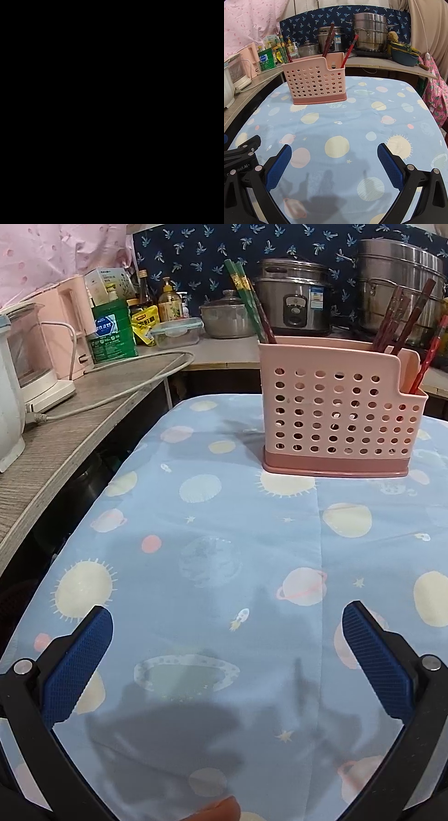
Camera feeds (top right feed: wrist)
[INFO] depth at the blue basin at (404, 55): 527 mm
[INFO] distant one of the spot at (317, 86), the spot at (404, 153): The spot at (317, 86)
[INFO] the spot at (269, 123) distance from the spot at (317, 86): 192 mm
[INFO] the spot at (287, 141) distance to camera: 235 mm
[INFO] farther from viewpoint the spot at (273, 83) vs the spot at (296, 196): The spot at (273, 83)
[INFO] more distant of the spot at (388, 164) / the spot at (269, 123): The spot at (269, 123)
